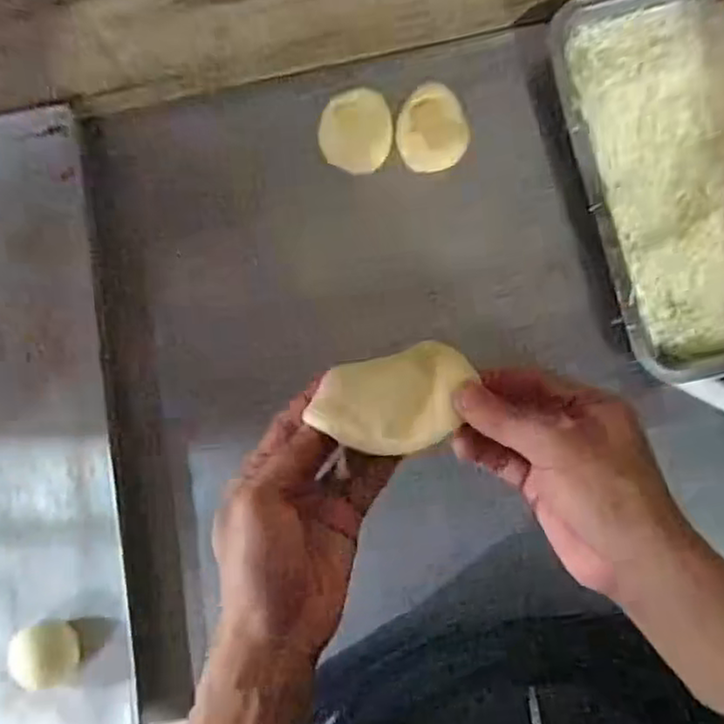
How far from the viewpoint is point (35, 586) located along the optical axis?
1.993 ft

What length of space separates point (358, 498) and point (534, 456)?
0.10 metres

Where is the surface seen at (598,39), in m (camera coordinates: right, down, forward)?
(0.212, -0.288, 0.615)

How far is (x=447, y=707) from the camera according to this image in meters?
0.39

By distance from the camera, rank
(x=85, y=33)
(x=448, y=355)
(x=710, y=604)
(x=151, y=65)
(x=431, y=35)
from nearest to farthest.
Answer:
(x=710, y=604) < (x=448, y=355) < (x=85, y=33) < (x=151, y=65) < (x=431, y=35)

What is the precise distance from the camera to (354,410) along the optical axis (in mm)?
383

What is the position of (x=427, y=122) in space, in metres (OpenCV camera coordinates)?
(0.060, -0.219, 0.630)

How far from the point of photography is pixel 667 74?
1.970ft

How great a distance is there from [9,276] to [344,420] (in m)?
0.50

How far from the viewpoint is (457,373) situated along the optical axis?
372 mm

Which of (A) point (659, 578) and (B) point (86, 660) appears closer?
(A) point (659, 578)

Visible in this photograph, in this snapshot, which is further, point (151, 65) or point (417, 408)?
point (151, 65)

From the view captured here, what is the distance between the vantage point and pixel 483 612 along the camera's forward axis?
508 millimetres

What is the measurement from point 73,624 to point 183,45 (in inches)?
20.18

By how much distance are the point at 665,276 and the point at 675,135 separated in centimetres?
12.2

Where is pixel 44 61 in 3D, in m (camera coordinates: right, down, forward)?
(-0.280, -0.264, 0.606)

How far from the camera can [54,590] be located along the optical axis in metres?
0.60

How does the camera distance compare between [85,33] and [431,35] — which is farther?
[431,35]

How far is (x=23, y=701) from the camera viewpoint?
1.981ft

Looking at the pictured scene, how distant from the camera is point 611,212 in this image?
1.977 ft

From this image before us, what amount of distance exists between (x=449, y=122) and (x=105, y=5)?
30.1cm

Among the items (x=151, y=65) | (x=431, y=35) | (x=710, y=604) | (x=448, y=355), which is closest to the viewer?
(x=710, y=604)

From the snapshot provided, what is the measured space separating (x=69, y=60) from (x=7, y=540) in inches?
16.92
